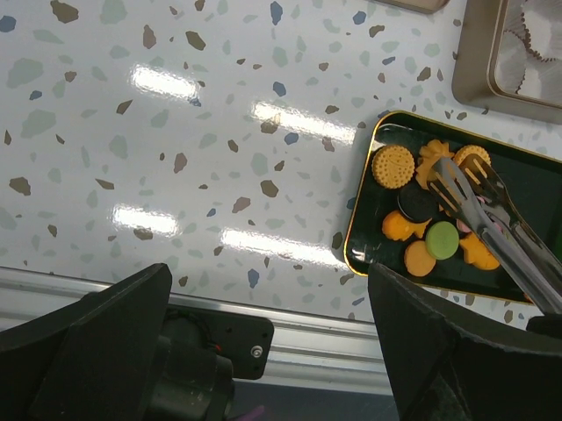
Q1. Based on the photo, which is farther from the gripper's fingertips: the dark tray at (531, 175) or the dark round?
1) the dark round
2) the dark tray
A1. 2

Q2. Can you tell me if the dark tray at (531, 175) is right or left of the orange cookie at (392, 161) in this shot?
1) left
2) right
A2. 2

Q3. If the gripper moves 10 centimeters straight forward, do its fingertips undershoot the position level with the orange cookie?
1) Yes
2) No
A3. 1

